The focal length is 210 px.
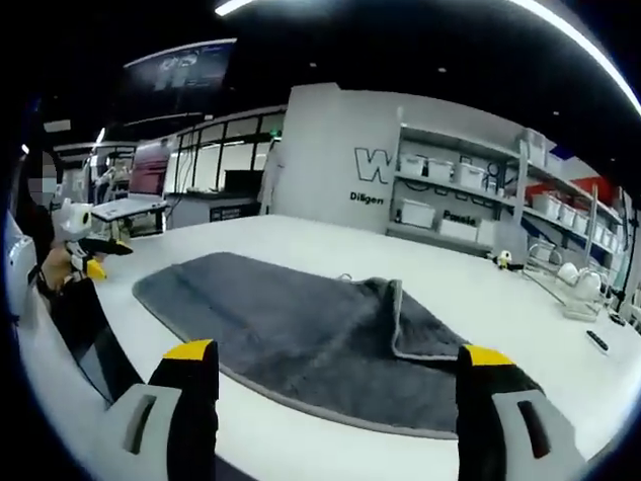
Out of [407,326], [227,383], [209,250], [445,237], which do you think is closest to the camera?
[227,383]

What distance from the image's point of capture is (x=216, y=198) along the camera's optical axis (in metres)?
2.333

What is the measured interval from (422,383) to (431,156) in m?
2.886

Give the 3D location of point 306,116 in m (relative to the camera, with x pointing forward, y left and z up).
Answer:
(2.801, 0.231, 1.831)

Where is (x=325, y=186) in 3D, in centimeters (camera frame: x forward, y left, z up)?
(299.6, -6.8, 76.6)

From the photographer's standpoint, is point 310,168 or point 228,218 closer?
point 228,218

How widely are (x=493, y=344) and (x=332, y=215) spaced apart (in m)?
2.853

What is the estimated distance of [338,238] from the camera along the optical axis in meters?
0.962

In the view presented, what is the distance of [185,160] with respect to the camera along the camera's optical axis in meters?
4.753

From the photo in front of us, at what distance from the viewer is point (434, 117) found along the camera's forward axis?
2291 millimetres

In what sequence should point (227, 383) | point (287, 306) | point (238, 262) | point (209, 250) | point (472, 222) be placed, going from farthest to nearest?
point (472, 222) > point (209, 250) > point (238, 262) > point (287, 306) > point (227, 383)

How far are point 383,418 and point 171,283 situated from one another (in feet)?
1.417

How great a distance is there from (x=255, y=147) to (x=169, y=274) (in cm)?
421.8

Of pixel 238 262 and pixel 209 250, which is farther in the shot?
pixel 209 250

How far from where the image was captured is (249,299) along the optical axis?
36.0 centimetres

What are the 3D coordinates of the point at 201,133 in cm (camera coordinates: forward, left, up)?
(449.5, 317.0, 283.6)

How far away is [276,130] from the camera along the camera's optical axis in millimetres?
3702

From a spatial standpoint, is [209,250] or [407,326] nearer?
[407,326]

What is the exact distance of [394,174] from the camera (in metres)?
2.062

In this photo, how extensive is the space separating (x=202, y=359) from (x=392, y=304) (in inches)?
10.01

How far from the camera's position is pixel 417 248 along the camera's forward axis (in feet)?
3.178

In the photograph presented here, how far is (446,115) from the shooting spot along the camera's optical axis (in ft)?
7.276

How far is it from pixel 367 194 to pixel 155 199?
8.526 ft
